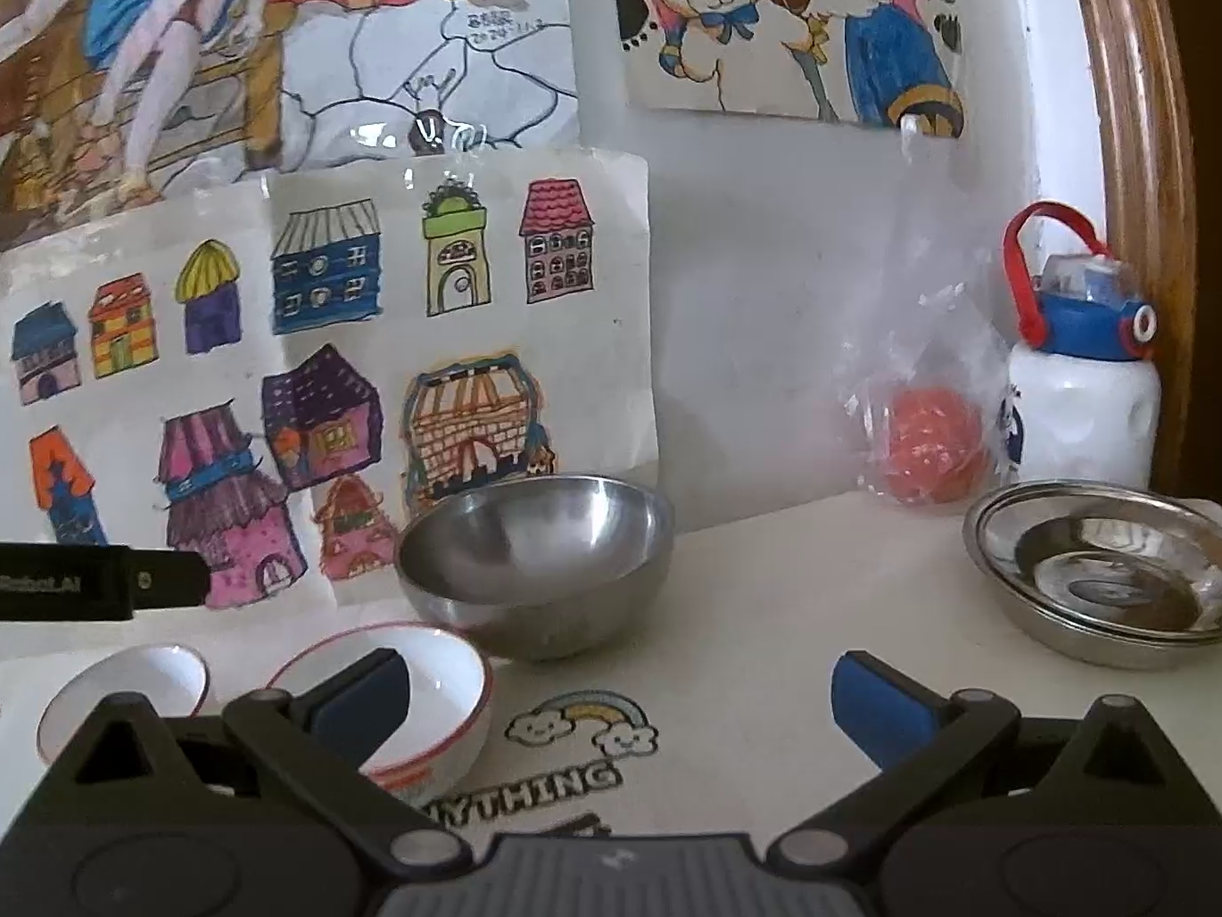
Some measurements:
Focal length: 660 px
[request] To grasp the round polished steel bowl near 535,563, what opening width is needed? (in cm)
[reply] 11.7 cm
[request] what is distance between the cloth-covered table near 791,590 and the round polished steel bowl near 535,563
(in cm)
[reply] 12.6 cm
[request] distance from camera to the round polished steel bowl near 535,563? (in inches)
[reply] 12.4 in
